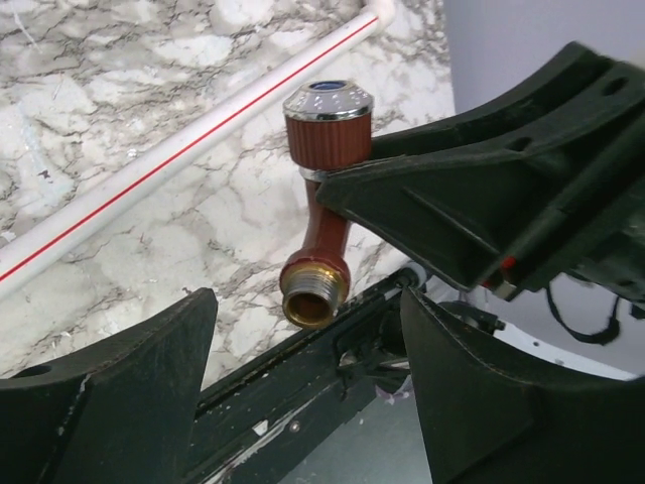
What's the depth of the spot at (300, 210) in this frame (inches)? Leave out the unit. 16.9
Estimate how far from the lens the spot at (407, 120) is. Use inches. Leave out the unit. 22.1
Could you estimate how far the spot at (394, 406) is from the camera (inches)? Leave out the unit. 22.1
